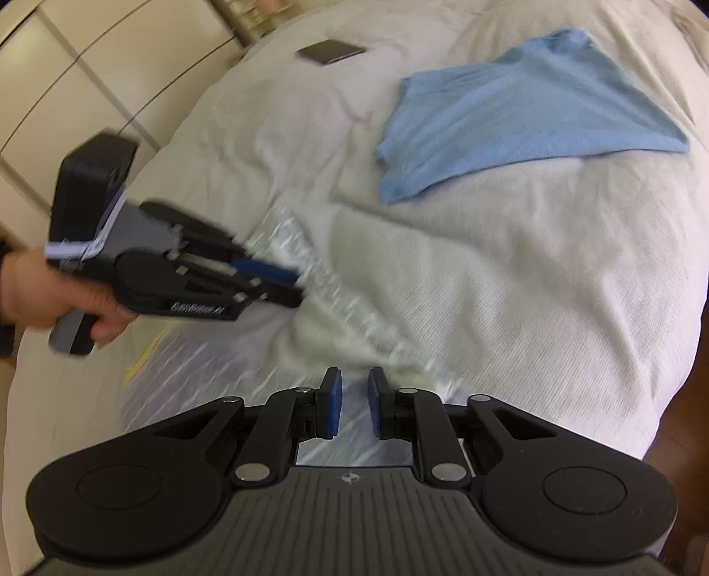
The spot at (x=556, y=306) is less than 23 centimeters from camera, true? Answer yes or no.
Yes.
